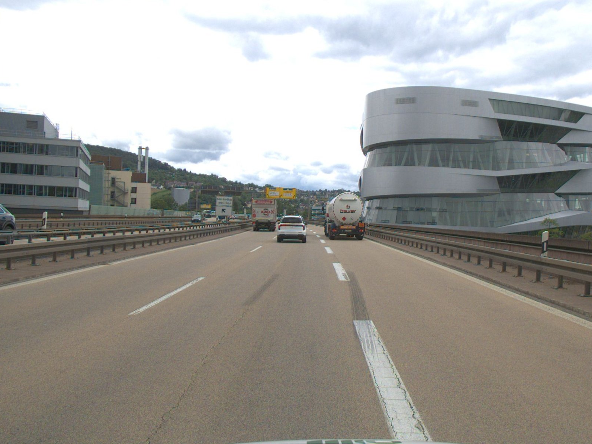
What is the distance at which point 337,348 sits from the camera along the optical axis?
285 inches

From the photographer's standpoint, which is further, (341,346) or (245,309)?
(245,309)

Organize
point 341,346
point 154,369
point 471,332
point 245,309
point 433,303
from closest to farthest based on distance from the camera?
point 154,369
point 341,346
point 471,332
point 245,309
point 433,303

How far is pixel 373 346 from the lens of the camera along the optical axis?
7357mm

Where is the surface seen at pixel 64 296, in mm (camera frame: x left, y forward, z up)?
(4438, 11700, -1359)

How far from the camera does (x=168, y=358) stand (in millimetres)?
6726

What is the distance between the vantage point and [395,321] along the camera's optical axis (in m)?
9.13

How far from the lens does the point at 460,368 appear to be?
6.35m

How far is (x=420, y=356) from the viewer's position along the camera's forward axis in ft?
22.4

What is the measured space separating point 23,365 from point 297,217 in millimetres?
30970

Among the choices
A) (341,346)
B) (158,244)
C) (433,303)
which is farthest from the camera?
(158,244)

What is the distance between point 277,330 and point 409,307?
3166 mm

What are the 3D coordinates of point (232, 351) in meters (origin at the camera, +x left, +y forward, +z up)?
(0.74, 6.98, -1.43)

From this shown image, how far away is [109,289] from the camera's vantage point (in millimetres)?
12919

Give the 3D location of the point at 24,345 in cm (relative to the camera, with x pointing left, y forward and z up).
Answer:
(323, 728, -140)

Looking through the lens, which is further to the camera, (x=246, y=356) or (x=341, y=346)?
(x=341, y=346)

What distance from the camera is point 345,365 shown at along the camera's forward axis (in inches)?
252

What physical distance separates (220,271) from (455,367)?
37.7 ft

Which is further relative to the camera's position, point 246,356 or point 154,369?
point 246,356

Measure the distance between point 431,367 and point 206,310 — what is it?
4.80 m

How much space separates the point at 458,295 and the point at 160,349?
7213mm

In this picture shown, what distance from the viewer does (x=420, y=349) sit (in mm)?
7201

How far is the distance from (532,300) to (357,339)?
5.38 metres
